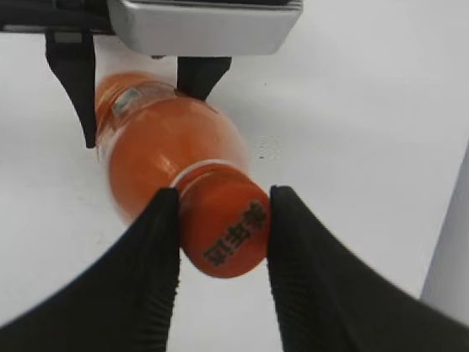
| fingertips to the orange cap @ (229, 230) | 0.3 inches. |
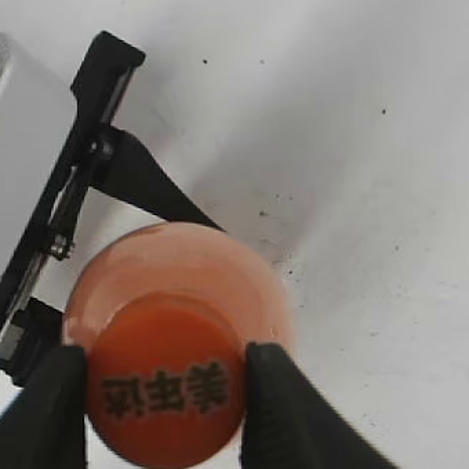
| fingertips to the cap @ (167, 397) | 0.2 inches. |
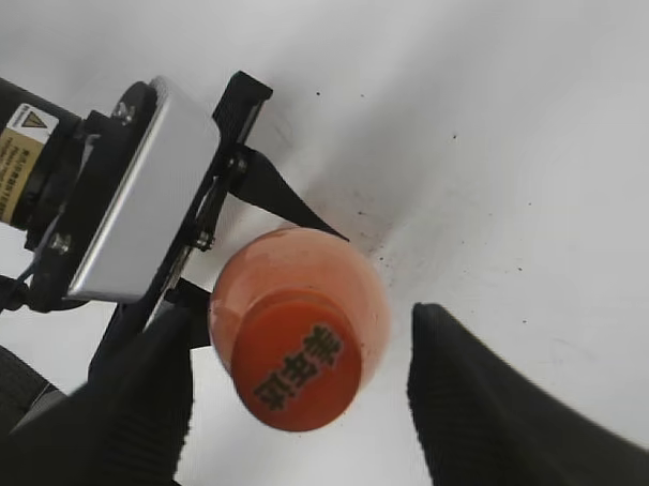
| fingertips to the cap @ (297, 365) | 0.3 inches. |
